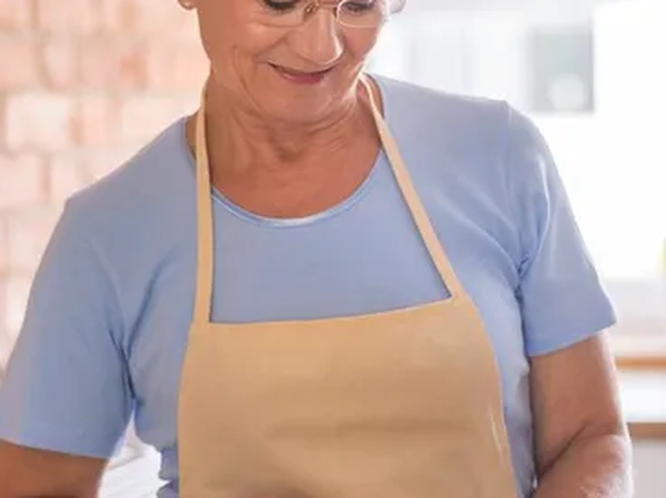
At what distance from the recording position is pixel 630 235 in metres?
3.46

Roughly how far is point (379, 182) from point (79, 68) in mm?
1157

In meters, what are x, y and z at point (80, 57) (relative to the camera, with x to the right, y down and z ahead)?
(-0.35, -0.27, 2.82)

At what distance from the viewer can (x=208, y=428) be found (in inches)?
66.9

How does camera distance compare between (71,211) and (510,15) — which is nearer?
(71,211)

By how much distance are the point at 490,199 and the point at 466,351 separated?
0.14 metres

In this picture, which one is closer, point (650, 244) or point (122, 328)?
point (122, 328)

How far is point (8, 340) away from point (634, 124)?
125 centimetres

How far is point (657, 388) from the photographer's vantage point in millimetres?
2995

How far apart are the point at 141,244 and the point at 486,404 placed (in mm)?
325

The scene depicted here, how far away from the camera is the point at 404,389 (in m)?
1.71

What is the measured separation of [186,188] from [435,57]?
1.83 meters

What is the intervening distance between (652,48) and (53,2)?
1.15m

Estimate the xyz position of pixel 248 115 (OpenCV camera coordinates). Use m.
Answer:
(-0.07, -0.11, 1.72)

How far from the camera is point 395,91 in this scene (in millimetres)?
1795

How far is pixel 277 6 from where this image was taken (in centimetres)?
160

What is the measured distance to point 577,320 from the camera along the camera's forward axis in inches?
68.4

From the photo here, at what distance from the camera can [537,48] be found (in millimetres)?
3471

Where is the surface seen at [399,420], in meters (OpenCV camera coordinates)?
(0.06, 0.15, 1.72)

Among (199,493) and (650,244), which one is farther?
(650,244)

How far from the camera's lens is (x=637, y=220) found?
3446mm
